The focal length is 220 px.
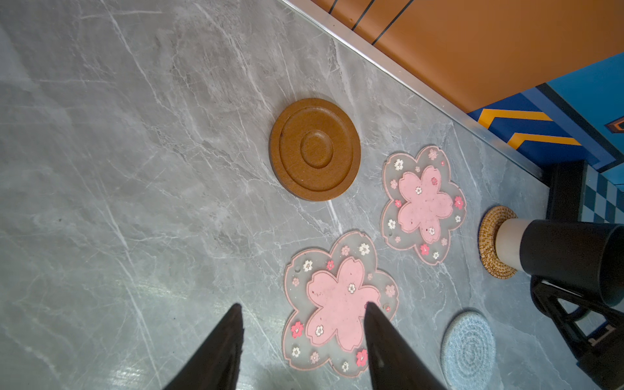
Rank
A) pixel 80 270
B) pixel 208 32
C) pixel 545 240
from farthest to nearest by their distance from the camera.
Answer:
pixel 545 240
pixel 208 32
pixel 80 270

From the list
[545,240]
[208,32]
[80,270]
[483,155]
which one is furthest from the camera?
[483,155]

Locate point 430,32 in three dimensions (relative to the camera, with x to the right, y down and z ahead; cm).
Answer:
(15.9, -18.7, 27.5)

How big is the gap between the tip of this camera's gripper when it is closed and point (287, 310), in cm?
15.9

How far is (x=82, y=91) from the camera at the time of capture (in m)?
0.188

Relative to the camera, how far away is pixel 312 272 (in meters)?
0.246

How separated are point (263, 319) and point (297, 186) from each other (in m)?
0.134

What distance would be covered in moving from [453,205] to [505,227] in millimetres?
89

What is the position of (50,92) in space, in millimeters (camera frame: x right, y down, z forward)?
(-211, -77, 182)

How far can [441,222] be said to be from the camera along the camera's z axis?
31.1 centimetres

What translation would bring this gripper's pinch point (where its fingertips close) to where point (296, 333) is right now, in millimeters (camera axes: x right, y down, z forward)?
(-7, 92, 142)

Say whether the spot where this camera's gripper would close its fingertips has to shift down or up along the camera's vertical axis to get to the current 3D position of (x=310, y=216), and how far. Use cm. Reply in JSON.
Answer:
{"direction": "up", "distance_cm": 2.4}

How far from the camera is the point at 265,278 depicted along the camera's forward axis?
0.230m

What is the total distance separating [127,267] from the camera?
0.630 ft

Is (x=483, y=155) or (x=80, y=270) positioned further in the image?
(x=483, y=155)

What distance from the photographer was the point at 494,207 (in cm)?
35.3

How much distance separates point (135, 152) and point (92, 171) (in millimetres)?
35

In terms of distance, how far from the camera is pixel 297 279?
23.8cm

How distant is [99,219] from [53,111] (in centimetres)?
9.1

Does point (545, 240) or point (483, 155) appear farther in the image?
point (483, 155)

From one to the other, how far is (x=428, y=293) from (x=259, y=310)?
23.1 centimetres

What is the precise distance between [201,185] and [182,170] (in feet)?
0.071

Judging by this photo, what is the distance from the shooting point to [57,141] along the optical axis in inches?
7.14

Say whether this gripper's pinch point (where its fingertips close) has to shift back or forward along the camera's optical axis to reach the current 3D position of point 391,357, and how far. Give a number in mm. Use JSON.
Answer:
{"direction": "back", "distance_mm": 27}

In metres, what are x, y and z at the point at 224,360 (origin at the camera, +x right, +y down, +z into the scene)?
(-0.026, 0.052, 0.072)

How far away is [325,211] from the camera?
257mm

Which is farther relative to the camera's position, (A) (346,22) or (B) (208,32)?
(A) (346,22)
